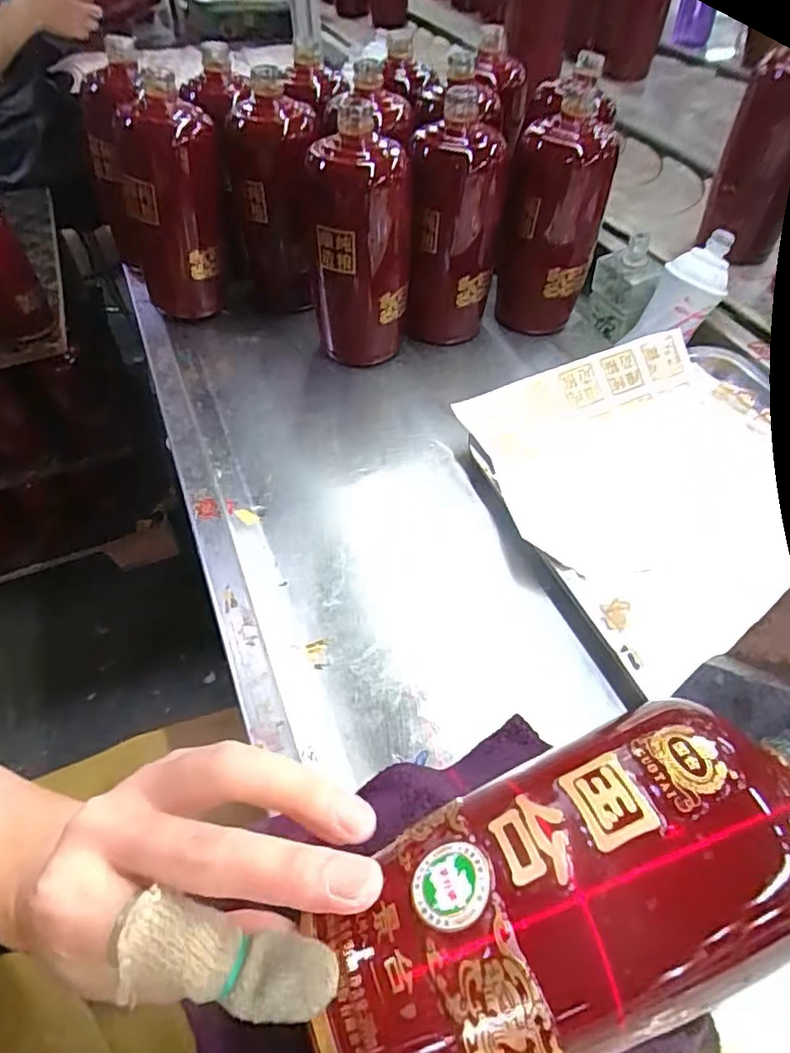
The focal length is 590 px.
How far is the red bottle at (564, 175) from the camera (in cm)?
52.7
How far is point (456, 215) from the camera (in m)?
0.479
